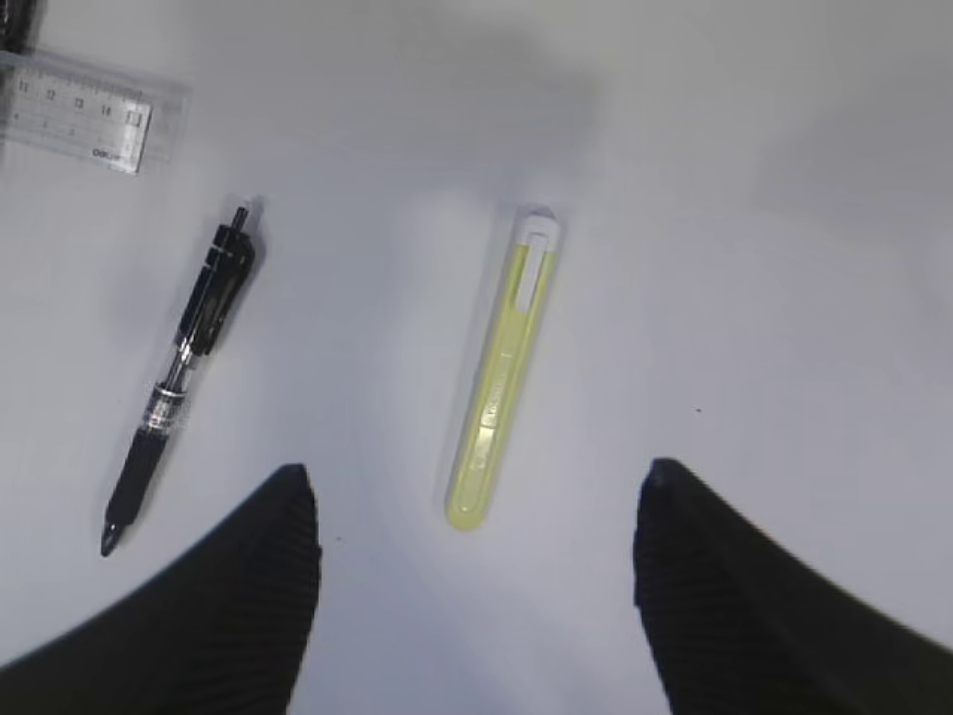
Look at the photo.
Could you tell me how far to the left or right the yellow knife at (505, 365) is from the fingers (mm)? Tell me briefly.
Roughly 16 mm right.
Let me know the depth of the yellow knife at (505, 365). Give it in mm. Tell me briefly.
That's 282 mm.
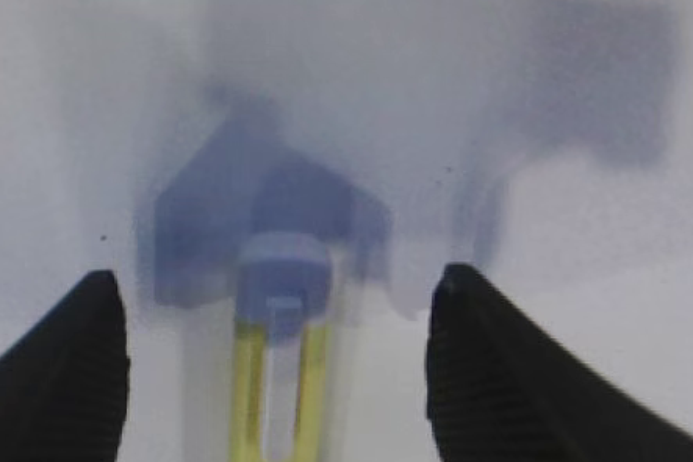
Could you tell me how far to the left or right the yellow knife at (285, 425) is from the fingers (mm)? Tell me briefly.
Roughly 2 mm right.
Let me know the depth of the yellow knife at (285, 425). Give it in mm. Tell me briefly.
That's 124 mm.
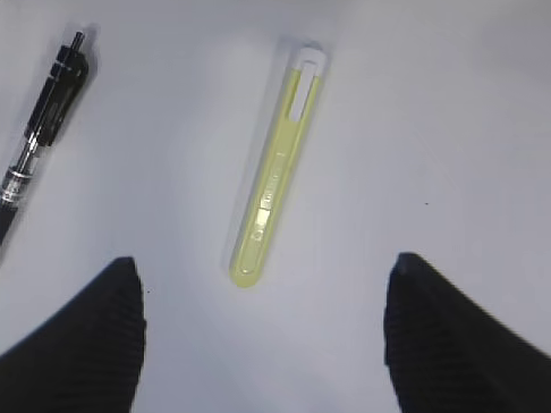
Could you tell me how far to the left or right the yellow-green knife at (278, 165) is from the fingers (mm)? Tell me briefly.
Roughly 12 mm right.
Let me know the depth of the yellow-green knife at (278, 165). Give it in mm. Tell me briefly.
That's 279 mm.
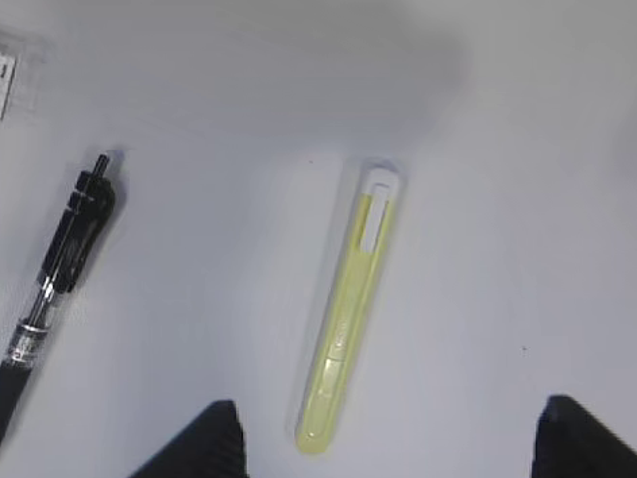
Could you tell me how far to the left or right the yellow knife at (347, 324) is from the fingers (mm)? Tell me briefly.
Roughly 14 mm left.
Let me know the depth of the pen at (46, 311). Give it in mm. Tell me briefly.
That's 269 mm.
